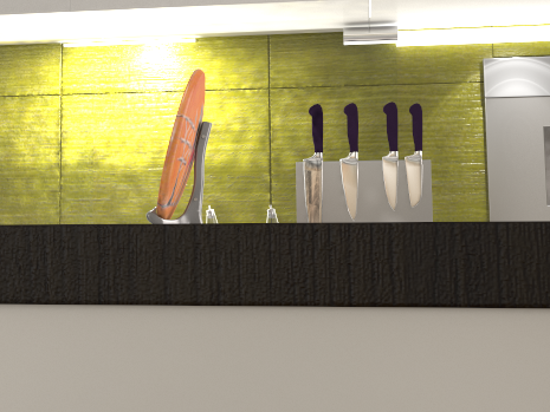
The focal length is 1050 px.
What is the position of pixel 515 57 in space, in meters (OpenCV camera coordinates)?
(0.55, -0.35, 2.48)

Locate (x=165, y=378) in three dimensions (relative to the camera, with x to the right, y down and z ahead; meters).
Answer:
(-0.07, 0.11, 0.69)

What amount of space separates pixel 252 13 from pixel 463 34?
51 centimetres

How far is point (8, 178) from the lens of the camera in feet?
8.44

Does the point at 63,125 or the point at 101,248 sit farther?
the point at 63,125

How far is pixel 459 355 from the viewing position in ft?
2.22

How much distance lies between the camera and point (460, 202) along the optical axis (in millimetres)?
2478

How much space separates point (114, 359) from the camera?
2.28 ft

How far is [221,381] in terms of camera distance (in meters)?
0.69

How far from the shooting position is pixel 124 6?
2.22m

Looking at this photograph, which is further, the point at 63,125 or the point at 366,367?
the point at 63,125

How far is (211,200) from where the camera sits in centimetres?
253

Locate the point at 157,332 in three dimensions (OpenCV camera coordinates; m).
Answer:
(-0.08, 0.08, 0.69)

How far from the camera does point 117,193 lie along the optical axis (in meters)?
2.55

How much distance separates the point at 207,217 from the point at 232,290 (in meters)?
1.72

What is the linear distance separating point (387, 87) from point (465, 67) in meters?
0.18

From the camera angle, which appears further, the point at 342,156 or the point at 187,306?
the point at 342,156

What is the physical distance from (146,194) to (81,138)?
22 cm

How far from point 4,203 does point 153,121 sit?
1.41ft

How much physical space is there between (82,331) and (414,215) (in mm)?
1695

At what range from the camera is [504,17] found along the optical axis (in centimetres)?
239
